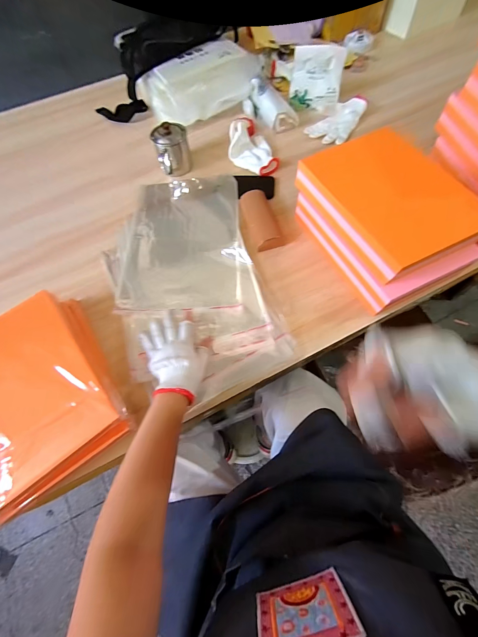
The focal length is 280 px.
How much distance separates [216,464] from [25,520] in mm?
1041

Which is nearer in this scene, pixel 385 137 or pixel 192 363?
pixel 192 363

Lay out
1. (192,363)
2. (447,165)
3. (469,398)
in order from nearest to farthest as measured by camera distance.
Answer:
(469,398) < (192,363) < (447,165)

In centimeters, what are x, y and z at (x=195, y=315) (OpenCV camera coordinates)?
(-8.3, -0.5, 54.5)

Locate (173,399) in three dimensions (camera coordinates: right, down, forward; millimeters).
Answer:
(-96, 118, 413)

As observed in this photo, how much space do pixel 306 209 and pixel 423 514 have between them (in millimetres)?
1189

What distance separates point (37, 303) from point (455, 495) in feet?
4.860

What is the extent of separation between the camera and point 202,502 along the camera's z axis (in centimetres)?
49.1

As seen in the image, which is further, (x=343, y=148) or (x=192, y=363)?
(x=343, y=148)

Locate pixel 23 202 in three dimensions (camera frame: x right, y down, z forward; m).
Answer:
(-0.538, -0.289, 0.707)

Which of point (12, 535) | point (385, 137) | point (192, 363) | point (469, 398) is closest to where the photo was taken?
point (469, 398)

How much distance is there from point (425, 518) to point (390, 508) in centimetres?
88.9

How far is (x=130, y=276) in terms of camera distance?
1.996 ft

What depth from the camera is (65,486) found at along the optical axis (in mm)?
447

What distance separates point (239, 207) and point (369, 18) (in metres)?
0.884

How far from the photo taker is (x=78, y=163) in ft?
2.517

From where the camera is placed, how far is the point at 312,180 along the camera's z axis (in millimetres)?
551

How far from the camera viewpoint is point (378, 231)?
535 mm

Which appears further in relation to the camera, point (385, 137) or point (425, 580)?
point (385, 137)

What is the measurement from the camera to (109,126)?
0.798m

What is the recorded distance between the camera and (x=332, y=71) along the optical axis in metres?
0.768

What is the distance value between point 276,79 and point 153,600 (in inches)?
46.94

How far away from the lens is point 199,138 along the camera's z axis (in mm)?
811
